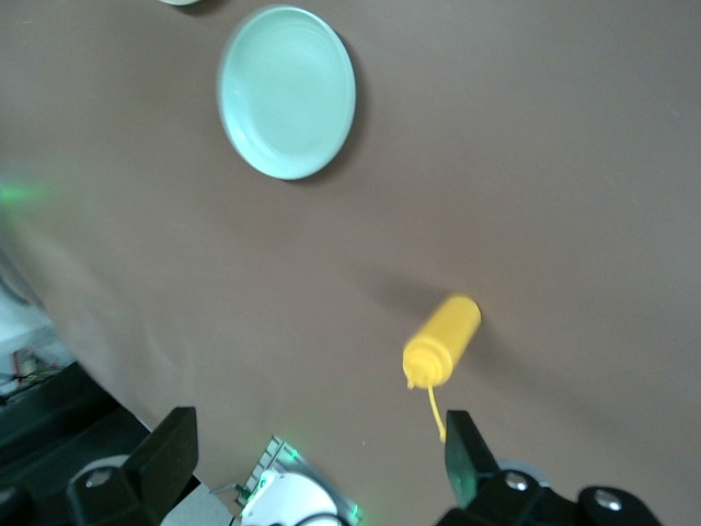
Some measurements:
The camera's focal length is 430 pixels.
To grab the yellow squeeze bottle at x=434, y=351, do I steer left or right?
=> Aligning the TCP with the yellow squeeze bottle at x=434, y=351 requires a shift to the right.
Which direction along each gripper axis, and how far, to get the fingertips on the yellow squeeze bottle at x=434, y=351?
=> The fingertips will meet the yellow squeeze bottle at x=434, y=351 after a gripper-frame move of 8.5 cm right, 4.2 cm down and 20.9 cm forward.
